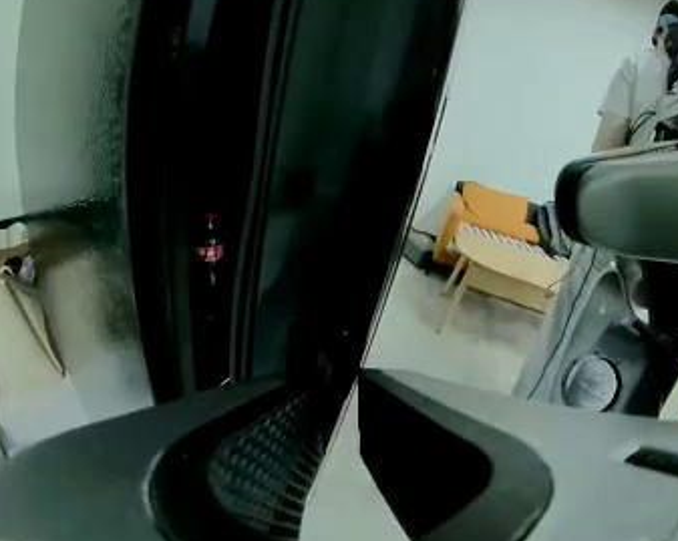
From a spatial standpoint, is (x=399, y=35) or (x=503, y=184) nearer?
(x=399, y=35)

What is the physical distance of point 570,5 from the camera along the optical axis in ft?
4.89

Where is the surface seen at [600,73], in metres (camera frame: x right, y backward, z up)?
(2.146, -1.660, 1.524)

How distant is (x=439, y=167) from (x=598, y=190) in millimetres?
2556

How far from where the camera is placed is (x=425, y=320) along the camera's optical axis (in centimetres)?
170.2

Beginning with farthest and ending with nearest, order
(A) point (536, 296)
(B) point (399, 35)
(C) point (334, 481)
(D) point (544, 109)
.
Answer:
(D) point (544, 109), (A) point (536, 296), (C) point (334, 481), (B) point (399, 35)

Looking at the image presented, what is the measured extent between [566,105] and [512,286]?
1.77 m

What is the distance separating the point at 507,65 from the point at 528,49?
0.23 meters

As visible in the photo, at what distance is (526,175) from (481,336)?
4.840 feet

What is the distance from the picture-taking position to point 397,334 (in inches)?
61.36

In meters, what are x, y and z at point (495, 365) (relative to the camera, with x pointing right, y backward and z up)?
(0.826, -1.508, -0.524)

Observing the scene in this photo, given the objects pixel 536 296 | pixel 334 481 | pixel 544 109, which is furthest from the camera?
pixel 544 109

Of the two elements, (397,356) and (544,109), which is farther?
(544,109)

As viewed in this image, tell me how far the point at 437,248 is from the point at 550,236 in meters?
0.94

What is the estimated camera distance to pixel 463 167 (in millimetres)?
2316

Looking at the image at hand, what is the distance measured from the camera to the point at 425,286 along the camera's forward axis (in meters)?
2.01

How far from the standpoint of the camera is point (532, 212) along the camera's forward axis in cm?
215.4

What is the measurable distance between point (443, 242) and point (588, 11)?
232.7cm

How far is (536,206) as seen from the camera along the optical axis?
216.5cm

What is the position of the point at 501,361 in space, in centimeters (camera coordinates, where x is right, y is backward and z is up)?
(88.4, -154.6, -51.8)

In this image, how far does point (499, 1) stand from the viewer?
1652 millimetres

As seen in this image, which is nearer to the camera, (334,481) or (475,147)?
(334,481)

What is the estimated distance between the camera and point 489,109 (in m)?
2.06
